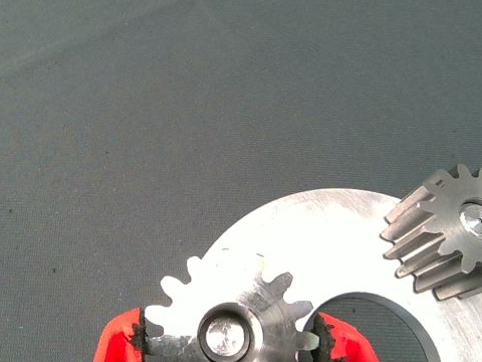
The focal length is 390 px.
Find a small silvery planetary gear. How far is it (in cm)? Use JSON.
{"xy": [446, 228], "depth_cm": 12.0}
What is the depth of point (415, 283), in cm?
13.9
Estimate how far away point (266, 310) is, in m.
0.091
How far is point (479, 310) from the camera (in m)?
0.137
